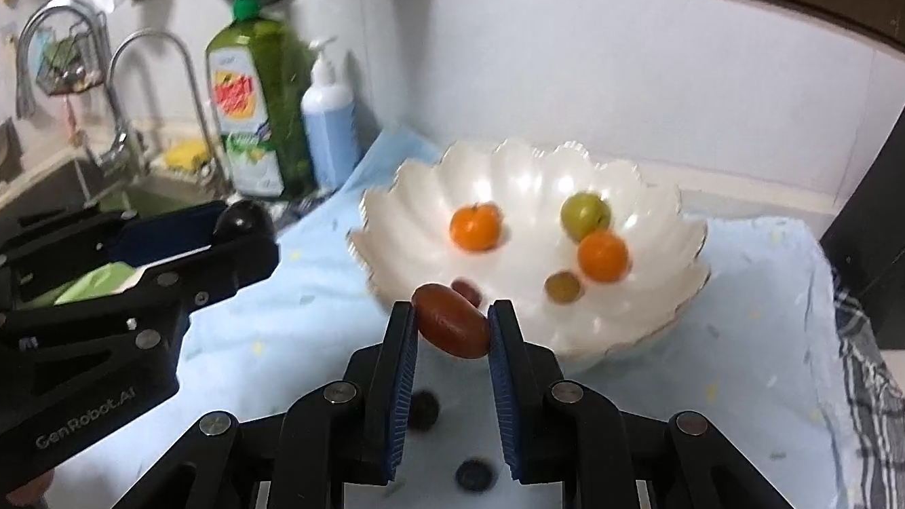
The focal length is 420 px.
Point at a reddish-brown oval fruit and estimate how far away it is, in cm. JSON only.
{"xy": [452, 319], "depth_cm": 11.7}
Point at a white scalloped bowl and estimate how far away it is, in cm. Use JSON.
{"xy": [669, 222], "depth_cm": 33.3}
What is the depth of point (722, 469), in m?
0.050
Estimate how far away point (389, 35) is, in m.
0.452
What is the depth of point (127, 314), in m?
0.087
